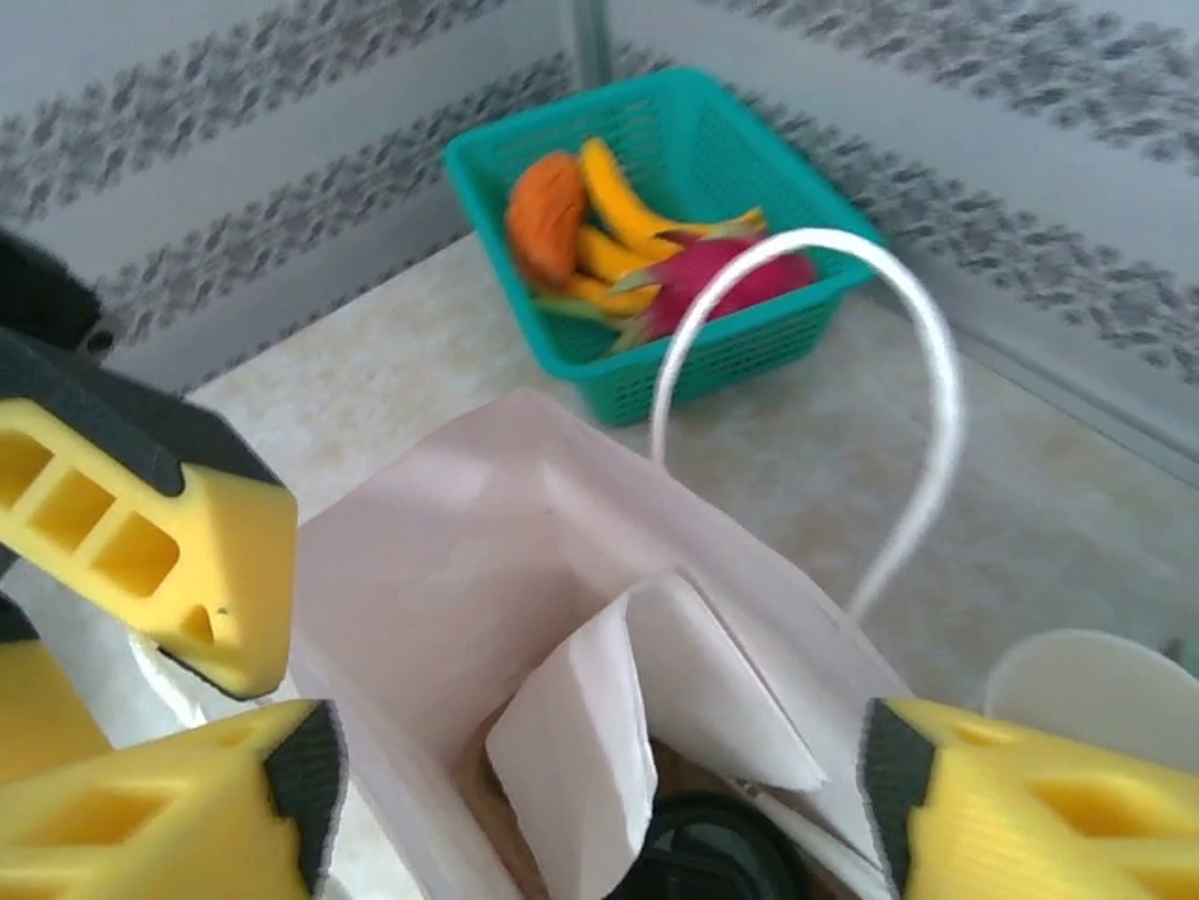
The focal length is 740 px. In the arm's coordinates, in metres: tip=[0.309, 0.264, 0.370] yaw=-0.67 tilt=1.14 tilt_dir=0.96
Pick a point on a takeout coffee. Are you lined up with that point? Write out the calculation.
Takeout coffee: pixel (709, 848)
Going straight down, the gripper lands: below the picture
Gap right in the picture ≈ 0.014 m
Gap up in the picture ≈ 0.033 m
Picture right, in the arm's axes = (cos(yaw), sin(yaw)) = (cos(-0.67), sin(-0.67)) = (0.784, -0.621)
Picture up, in the arm's axes = (-sin(yaw), cos(yaw)) = (0.621, 0.784)
Move = gap right * picture right + gap up * picture up = 0.014 * (0.784, -0.621) + 0.033 * (0.621, 0.784) = (0.031, 0.017) m
Goal = tip + move = (0.309, 0.264) + (0.031, 0.017) = (0.340, 0.281) m
Length of the move = sqrt(0.031^2 + 0.017^2) = 0.035 m
Lined up (within 0.02 m)? 0.035 >= 0.02, so no
